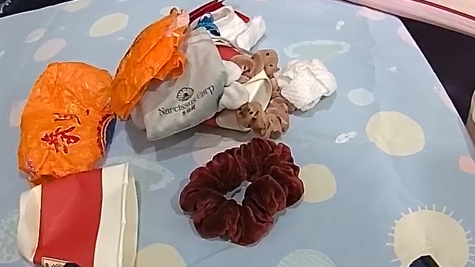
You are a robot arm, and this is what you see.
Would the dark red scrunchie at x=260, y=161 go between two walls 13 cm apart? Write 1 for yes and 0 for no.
1
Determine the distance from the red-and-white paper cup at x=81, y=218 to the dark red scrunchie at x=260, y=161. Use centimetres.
My estimate is 13.5 cm.
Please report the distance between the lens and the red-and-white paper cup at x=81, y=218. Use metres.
About 0.250 m.
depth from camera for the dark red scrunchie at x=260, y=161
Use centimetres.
The depth is 28.3 cm.
